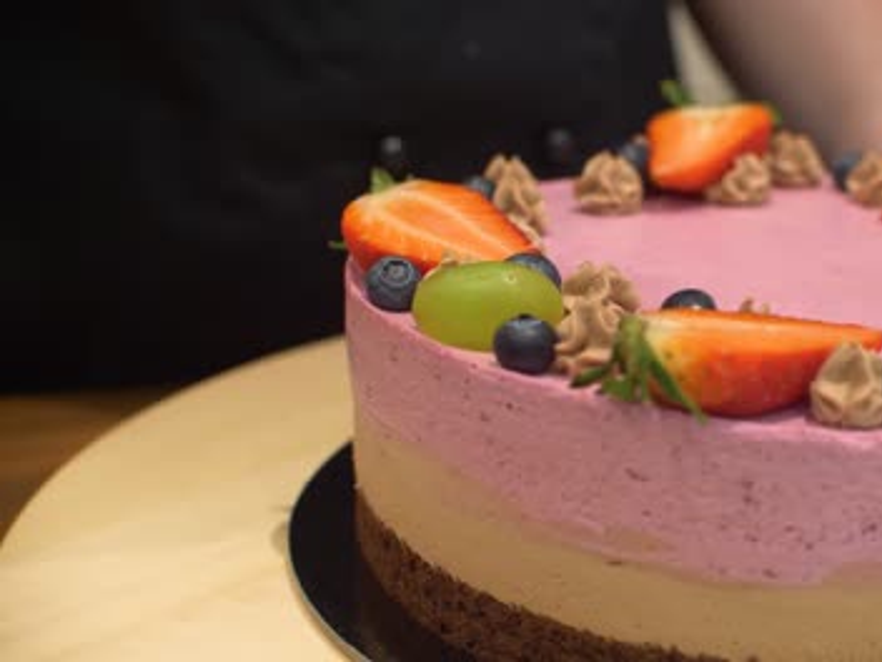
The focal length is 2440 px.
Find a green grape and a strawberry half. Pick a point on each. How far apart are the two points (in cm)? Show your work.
Green grape: pixel (482, 302), depth ~ 50.5 cm
Strawberry half: pixel (720, 359), depth ~ 47.0 cm
Offset in the image plane ~ 4.9 cm
Depth offset = 50.5 - 47.0 = 3.5 cm
Total distance = sqrt(offset in the image plane**2 + depth offset**2) = sqrt(4.9**2 + 3.5**2) = 6.0 cm
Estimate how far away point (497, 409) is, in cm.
50.0
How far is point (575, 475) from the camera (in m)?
0.49
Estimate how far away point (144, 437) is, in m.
0.65
